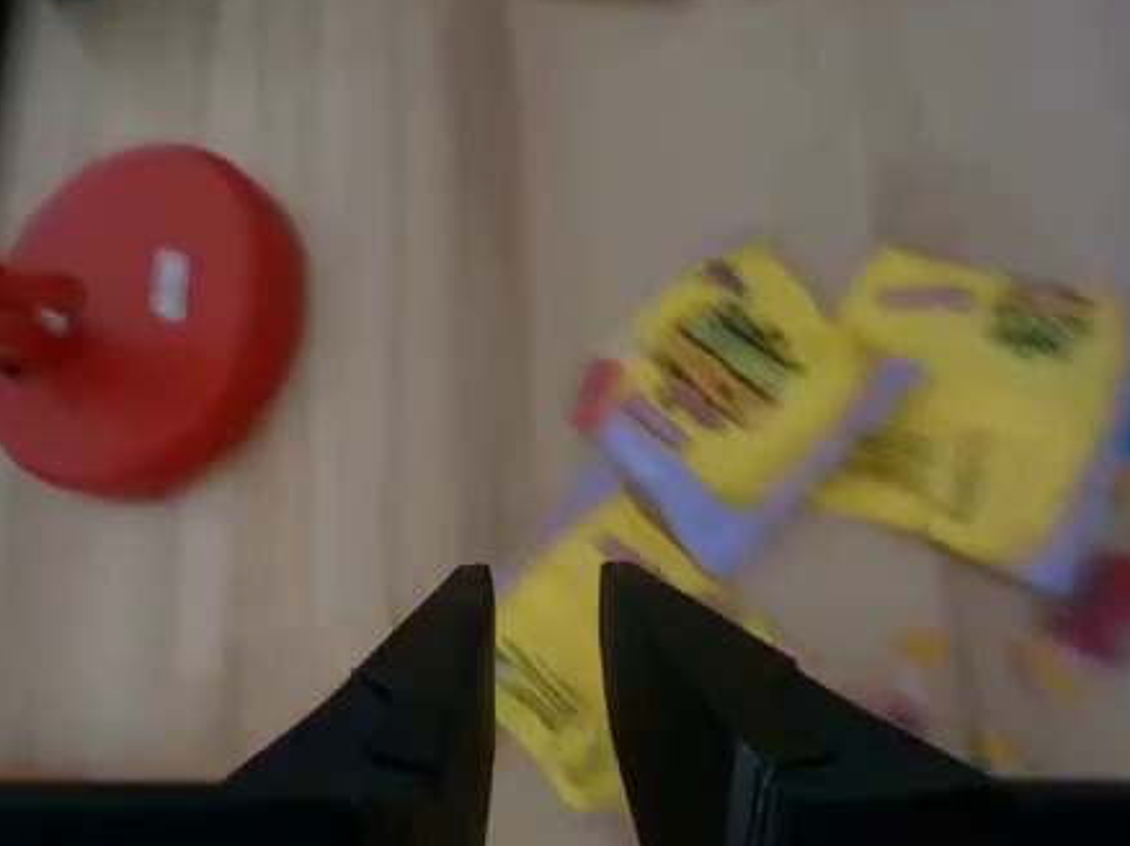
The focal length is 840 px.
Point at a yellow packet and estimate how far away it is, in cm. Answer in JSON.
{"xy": [984, 468], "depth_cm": 21.6}
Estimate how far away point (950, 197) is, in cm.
24.5
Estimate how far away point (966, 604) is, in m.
0.220
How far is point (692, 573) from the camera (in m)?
0.239
